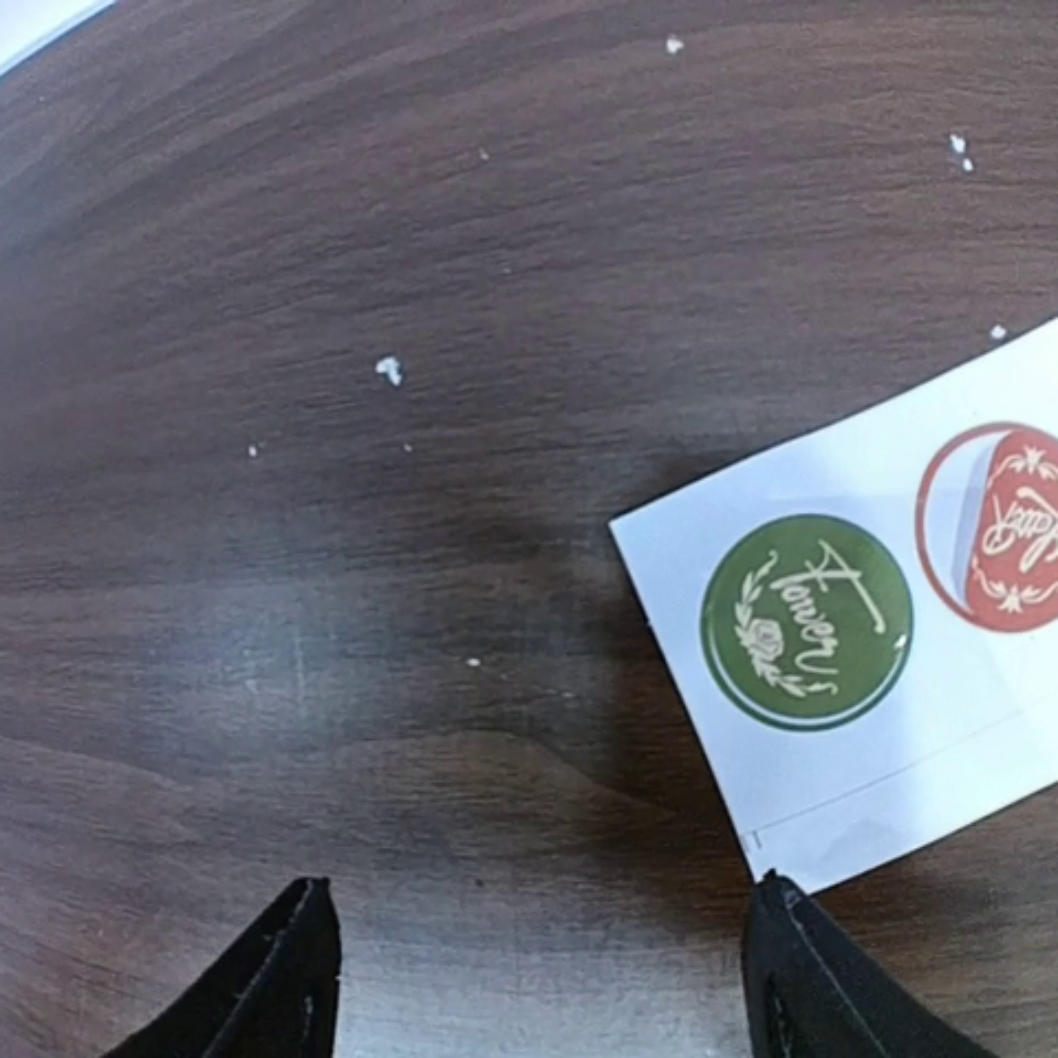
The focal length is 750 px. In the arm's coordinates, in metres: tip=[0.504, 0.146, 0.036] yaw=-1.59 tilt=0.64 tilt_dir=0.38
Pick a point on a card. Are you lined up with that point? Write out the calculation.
Card: at (931, 600)
Going straight down, the gripper lands at: (579, 879)
Gap right in the image ≈ 0.057 m
Gap up in the image ≈ 0.043 m
Image right, in the arm's axes = (cos(yaw), sin(yaw)) = (cos(-1.59), sin(-1.59)) = (-0.019, -1.000)
Image up, in the arm's axes = (-sin(yaw), cos(yaw)) = (1.000, -0.019)
Move = gap right × image right + gap up × image up = 0.057 × (-0.019, -1.000) + 0.043 × (1.000, -0.019) = (0.042, -0.058) m
Target = tip + move = (0.504, 0.146) + (0.042, -0.058) = (0.546, 0.088) m
Length of the move = √(0.042² + (-0.058)²) = 0.072 m
Lined up (within 0.02 m)? 0.072 ≥ 0.02, so no
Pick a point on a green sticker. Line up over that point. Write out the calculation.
Green sticker: at (810, 616)
Going straight down, the gripper lands at: (579, 879)
Gap right in the image ≈ 0.038 m
Gap up in the image ≈ 0.042 m
Image right, in the arm's axes = (cos(yaw), sin(yaw)) = (cos(-1.59), sin(-1.59)) = (-0.019, -1.000)
Image up, in the arm's axes = (-sin(yaw), cos(yaw)) = (1.000, -0.019)
Move = gap right × image right + gap up × image up = 0.038 × (-0.019, -1.000) + 0.042 × (1.000, -0.019) = (0.041, -0.039) m
Target = tip + move = (0.504, 0.146) + (0.041, -0.039) = (0.545, 0.107) m
Length of the move = √(0.041² + (-0.039)²) = 0.057 m
Already lined up (within 0.02 m)? 0.057 ≥ 0.02, so no
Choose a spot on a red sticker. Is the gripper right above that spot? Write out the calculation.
Red sticker: at (1010, 505)
Going straight down, the gripper lands at: (579, 879)
Gap right in the image ≈ 0.073 m
Gap up in the image ≈ 0.056 m
Image right, in the arm's axes = (cos(yaw), sin(yaw)) = (cos(-1.59), sin(-1.59)) = (-0.019, -1.000)
Image up, in the arm's axes = (-sin(yaw), cos(yaw)) = (1.000, -0.019)
Move = gap right × image right + gap up × image up = 0.073 × (-0.019, -1.000) + 0.056 × (1.000, -0.019) = (0.055, -0.074) m
Target = tip + move = (0.504, 0.146) + (0.055, -0.074) = (0.559, 0.072) m
Length of the move = √(0.055² + (-0.074)²) = 0.092 m
Lined up (within 0.02 m)? 0.092 ≥ 0.02, so no
